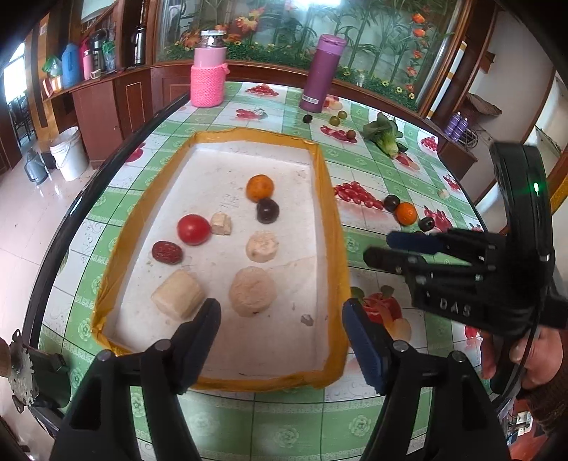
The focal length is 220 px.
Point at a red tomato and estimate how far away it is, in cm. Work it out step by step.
Location: (194, 229)
Edge pixels: (193, 214), (193, 245)
Span in the image = 245 − 214 = 31 px
True span ≈ 2.9 cm
Depth = focal length × true span / span in the image = 220 × 2.9 / 31 = 20.6 cm
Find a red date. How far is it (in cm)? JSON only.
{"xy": [164, 251], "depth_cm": 17.5}
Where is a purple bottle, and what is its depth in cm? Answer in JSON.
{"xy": [320, 63], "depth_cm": 37.0}
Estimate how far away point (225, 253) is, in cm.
20.7
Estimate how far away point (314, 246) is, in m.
0.231
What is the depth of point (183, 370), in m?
0.064
